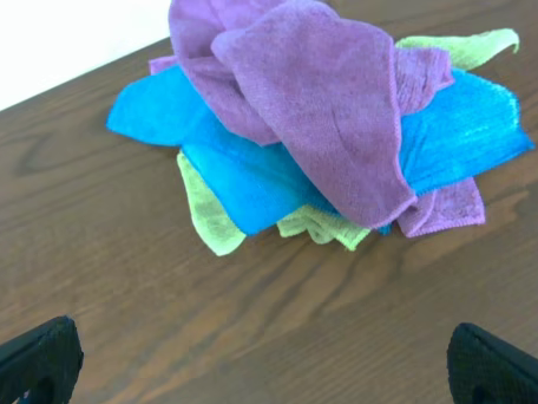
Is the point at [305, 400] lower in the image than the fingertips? Yes
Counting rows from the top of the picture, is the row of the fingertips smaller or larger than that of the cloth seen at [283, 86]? Larger
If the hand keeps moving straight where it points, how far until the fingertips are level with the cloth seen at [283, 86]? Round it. 20cm
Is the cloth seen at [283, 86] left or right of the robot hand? Right
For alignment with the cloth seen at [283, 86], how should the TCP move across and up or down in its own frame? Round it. 1cm to the right, 4cm up
